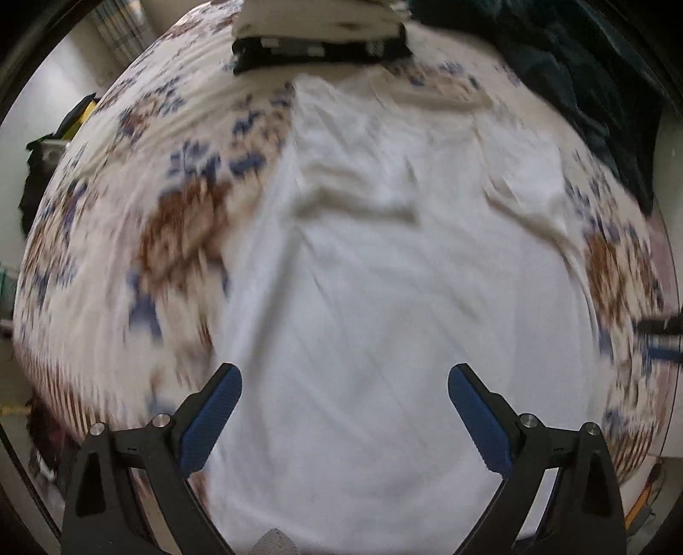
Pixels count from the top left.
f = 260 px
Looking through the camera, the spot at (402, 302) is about 8.7 in away.
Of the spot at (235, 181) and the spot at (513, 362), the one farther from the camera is the spot at (235, 181).
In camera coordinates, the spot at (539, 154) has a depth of 10.1 in.
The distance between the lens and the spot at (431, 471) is 7.2 in.
